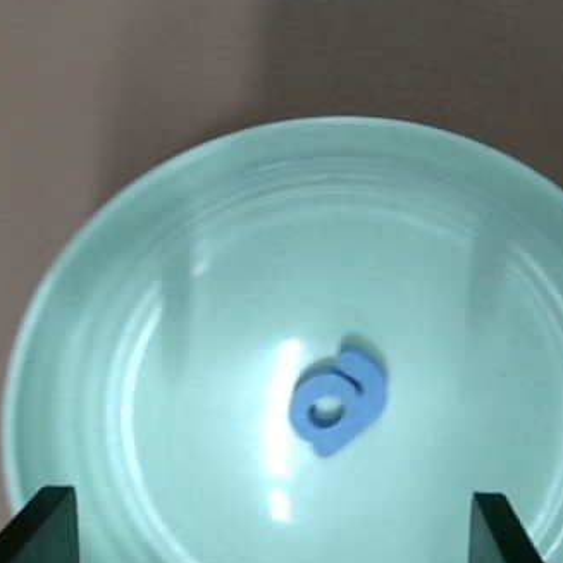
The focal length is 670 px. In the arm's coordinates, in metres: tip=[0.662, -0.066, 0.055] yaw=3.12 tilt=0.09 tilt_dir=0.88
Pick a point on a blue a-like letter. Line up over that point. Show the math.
Blue a-like letter: at (338, 405)
Spot straight below the gripper: (296, 438)
Gap right in the image: about 0.014 m
Gap up in the image: about 0.011 m
Image right, in the arm's axes = (cos(yaw), sin(yaw)) = (cos(3.12), sin(3.12)) = (-1.000, 0.022)
Image up, in the arm's axes = (-sin(yaw), cos(yaw)) = (-0.022, -1.000)
Move = gap right * image right + gap up * image up = 0.014 * (-1.000, 0.022) + 0.011 * (-0.022, -1.000) = (-0.014, -0.011) m
Goal = tip + move = (0.662, -0.066) + (-0.014, -0.011) = (0.648, -0.077) m
Distance to move = sqrt((-0.014)^2 + (-0.011)^2) = 0.018 m
Already lined up (within 0.02 m)? 0.018 < 0.02, so yes
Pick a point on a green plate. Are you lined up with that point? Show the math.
Green plate: at (193, 286)
Spot straight below the gripper: (296, 438)
Gap right in the image: about -0.030 m
Gap up in the image: about 0.051 m
Image right, in the arm's axes = (cos(yaw), sin(yaw)) = (cos(3.12), sin(3.12)) = (-1.000, 0.022)
Image up, in the arm's axes = (-sin(yaw), cos(yaw)) = (-0.022, -1.000)
Move = gap right * image right + gap up * image up = -0.030 * (-1.000, 0.022) + 0.051 * (-0.022, -1.000) = (0.029, -0.052) m
Goal = tip + move = (0.662, -0.066) + (0.029, -0.052) = (0.691, -0.118) m
Distance to move = sqrt(0.029^2 + (-0.052)^2) = 0.060 m
Lined up (within 0.02 m)? 0.060 >= 0.02, so no
